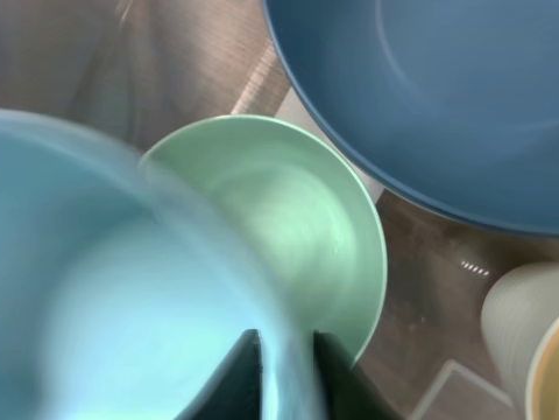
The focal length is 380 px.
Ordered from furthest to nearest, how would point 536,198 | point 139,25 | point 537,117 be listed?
point 139,25, point 537,117, point 536,198

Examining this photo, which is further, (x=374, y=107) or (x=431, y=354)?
(x=431, y=354)

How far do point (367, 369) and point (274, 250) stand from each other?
0.081 metres

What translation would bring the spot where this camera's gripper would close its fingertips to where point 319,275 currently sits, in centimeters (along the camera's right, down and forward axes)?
(1.7, 0.0, 10.1)

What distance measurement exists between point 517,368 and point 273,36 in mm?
134

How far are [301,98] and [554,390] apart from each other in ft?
0.367

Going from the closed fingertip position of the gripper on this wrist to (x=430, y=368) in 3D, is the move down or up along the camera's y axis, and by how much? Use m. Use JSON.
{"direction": "down", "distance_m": 0.047}

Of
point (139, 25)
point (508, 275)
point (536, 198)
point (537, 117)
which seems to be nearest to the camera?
point (536, 198)

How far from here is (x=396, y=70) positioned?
0.165 metres

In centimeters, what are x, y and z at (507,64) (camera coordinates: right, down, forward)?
(9.8, -6.2, 15.7)

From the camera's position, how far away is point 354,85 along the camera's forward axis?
159mm

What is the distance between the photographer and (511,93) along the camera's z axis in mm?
156

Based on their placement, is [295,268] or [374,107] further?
[295,268]

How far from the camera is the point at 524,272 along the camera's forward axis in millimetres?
165

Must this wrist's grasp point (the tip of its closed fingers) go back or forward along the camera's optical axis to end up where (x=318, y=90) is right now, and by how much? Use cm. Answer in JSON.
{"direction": "forward", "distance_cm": 4.8}

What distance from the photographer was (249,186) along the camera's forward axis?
0.208 metres

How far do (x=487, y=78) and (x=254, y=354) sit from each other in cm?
15.2

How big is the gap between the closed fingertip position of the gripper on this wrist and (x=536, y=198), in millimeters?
105

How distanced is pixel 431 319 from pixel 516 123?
10.3 cm

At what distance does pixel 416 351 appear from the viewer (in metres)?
0.194

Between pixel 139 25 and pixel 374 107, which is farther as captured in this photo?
pixel 139 25

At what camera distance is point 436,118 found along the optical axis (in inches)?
6.31

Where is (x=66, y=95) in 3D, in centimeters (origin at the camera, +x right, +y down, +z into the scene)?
(-13.5, -7.3, 24.6)

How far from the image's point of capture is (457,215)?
117 millimetres

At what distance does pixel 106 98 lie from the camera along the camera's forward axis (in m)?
0.239

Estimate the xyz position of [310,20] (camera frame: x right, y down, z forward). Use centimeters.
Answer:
(1.3, -7.9, 15.6)

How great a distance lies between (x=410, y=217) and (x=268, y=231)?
76 mm
